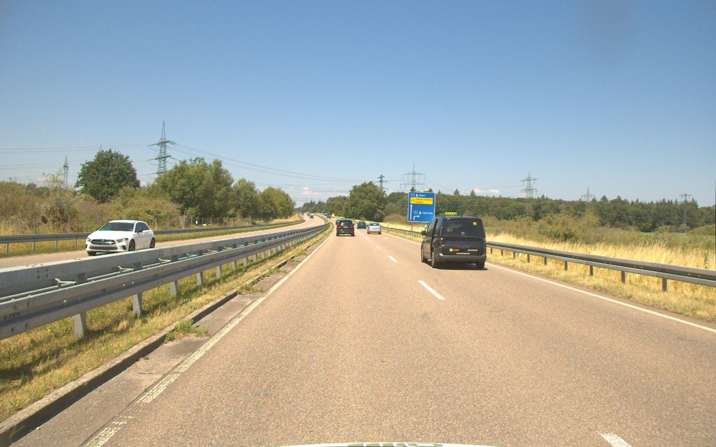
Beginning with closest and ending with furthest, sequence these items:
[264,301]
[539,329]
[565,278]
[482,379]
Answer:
[482,379], [539,329], [264,301], [565,278]

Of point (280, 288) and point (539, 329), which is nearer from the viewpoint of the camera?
point (539, 329)

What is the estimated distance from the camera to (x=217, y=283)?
1328 cm

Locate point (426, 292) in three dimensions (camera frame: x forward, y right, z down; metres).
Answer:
(13.10, 1.35, 1.51)

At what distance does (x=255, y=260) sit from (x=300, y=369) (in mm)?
14691

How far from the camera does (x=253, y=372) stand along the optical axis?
6047mm

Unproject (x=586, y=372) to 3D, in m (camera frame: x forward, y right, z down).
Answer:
(6.29, 2.33, 1.52)

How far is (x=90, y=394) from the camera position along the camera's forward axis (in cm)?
524

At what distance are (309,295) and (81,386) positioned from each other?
714 cm

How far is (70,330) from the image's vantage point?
7432 mm

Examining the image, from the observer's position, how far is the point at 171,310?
9.06 m

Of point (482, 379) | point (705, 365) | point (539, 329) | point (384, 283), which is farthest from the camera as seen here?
point (384, 283)

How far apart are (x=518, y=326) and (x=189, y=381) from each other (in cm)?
516

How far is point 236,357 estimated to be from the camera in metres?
6.78

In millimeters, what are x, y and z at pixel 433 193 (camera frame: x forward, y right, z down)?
(74594, 8581, -3134)

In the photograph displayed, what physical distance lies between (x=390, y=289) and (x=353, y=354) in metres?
6.66

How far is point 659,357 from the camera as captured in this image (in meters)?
7.06

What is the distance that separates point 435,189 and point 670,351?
67.6 meters

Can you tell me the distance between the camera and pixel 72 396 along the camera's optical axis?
197 inches

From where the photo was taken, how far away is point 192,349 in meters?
7.11

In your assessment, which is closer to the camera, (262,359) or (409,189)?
(262,359)

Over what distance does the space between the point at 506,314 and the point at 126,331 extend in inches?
237
